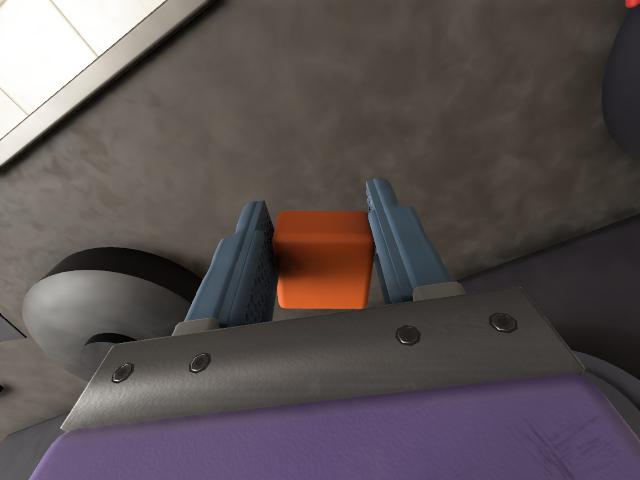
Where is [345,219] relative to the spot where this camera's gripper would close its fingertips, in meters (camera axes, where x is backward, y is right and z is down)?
(0.011, 0.012, 0.003)

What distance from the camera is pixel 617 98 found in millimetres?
299

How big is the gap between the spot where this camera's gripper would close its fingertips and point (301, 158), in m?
0.217

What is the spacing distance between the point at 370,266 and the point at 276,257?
1.69 inches

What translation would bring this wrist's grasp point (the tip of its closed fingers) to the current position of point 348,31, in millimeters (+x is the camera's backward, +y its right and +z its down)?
(-131, 27, -181)

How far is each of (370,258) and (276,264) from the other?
0.140 ft

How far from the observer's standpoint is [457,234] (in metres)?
0.414

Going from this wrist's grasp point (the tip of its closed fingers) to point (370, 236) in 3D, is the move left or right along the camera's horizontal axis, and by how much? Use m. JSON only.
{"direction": "right", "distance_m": 0.022}

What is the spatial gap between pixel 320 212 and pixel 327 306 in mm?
47

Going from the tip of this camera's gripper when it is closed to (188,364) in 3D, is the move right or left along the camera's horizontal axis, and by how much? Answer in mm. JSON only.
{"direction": "left", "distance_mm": 28}

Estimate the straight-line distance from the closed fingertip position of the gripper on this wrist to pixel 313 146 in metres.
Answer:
0.214

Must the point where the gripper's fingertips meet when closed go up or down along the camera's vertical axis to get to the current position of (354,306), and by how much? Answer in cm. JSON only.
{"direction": "down", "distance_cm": 4.6}

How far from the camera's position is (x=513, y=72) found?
0.996 ft

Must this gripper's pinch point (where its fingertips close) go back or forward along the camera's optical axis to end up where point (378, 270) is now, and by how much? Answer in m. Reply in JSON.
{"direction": "back", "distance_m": 0.028}

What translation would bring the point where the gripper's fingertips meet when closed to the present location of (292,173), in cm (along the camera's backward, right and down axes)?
(-21.0, -3.3, -6.6)

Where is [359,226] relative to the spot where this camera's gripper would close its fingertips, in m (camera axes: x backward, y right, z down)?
(0.016, 0.018, 0.007)

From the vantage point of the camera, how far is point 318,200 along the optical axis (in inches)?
15.12

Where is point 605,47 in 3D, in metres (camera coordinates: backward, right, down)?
(-0.292, 0.272, -0.184)

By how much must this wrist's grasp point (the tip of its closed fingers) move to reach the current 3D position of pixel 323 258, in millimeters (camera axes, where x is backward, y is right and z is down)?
(17, 2, 21)

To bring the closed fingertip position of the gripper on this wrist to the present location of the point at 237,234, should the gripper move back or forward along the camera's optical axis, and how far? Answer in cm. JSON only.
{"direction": "back", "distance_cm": 2.9}
